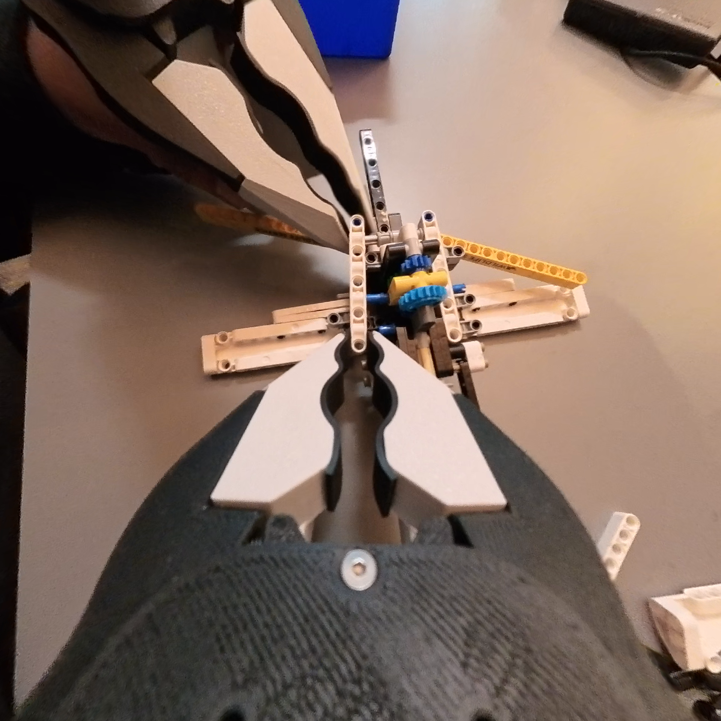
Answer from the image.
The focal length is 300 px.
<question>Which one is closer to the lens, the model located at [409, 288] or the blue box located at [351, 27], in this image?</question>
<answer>model</answer>
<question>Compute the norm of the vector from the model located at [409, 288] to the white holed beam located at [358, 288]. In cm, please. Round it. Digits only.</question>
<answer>3</answer>
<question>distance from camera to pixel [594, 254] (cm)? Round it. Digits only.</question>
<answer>21</answer>
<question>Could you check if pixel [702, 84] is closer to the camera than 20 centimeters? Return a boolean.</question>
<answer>False</answer>
